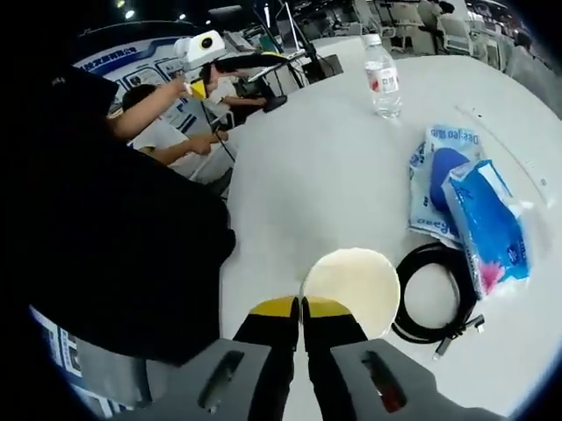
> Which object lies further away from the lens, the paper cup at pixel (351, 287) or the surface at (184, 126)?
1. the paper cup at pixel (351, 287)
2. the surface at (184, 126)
2
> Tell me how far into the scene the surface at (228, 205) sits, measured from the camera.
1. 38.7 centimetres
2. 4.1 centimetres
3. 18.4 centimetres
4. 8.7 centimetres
1
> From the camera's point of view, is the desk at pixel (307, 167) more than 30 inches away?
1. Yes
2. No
2
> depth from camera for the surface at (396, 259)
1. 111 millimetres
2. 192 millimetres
2
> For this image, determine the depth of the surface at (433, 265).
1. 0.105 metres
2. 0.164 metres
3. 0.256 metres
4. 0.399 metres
2
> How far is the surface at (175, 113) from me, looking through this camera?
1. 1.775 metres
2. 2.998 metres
1
